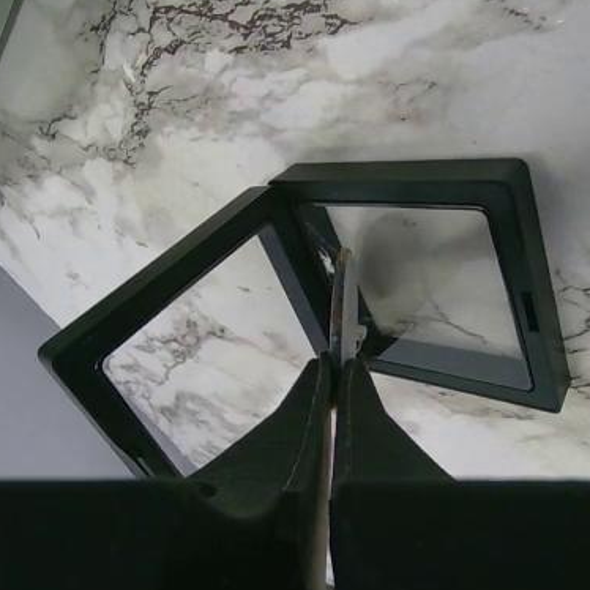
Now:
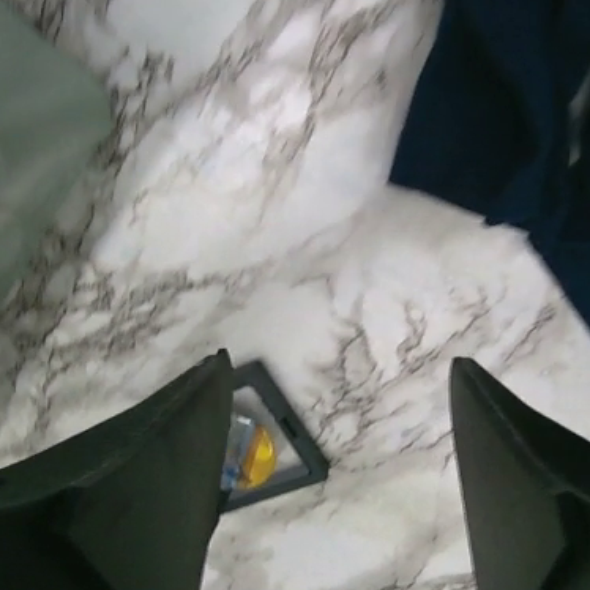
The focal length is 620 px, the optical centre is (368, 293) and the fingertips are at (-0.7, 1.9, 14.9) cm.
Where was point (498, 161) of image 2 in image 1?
out of view
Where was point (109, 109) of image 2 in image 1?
out of view
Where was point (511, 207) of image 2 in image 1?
out of view
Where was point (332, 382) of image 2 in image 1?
out of view
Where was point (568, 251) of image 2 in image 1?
out of view
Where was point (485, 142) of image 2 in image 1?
out of view
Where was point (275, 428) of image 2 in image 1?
[501, 299]
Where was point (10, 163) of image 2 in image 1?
out of view
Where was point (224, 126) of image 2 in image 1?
out of view
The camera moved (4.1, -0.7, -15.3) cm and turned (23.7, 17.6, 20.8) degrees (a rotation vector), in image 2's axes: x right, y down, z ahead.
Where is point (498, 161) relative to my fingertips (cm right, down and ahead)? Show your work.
Same point in image 1: out of view, so can't triangulate
Depth by eye ≈ 22.3 cm
Right of the camera = (x - centre x) × depth / focal length = (498 - 368) × 22.3 / 620 = 4.7 cm
Down from the camera = (y - centre y) × depth / focal length = (161 - 293) × 22.3 / 620 = -4.7 cm
Offset = (right, down, depth) - fingertips = (4.7, -4.7, 22.3) - (-0.7, 1.9, 14.9) = (5.4, -6.6, 7.4) cm
Between the fingers? no
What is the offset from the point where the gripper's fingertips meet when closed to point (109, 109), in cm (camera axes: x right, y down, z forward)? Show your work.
Same point in image 1: out of view, so can't triangulate
Depth by eye ≈ 23.3 cm
Right of the camera = (x - centre x) × depth / focal length = (109 - 368) × 23.3 / 620 = -9.7 cm
Down from the camera = (y - centre y) × depth / focal length = (109 - 293) × 23.3 / 620 = -6.9 cm
Offset = (right, down, depth) - fingertips = (-9.7, -6.9, 23.3) - (-0.7, 1.9, 14.9) = (-9.0, -8.8, 8.4) cm
Between the fingers? no
